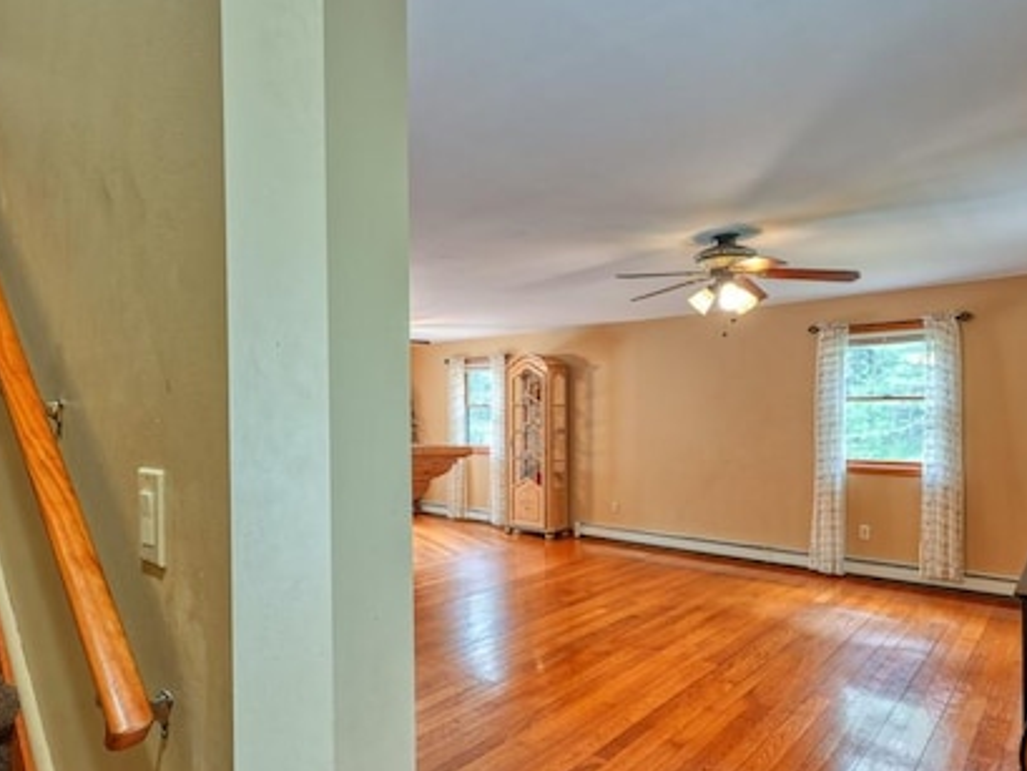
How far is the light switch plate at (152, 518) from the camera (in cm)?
83.6
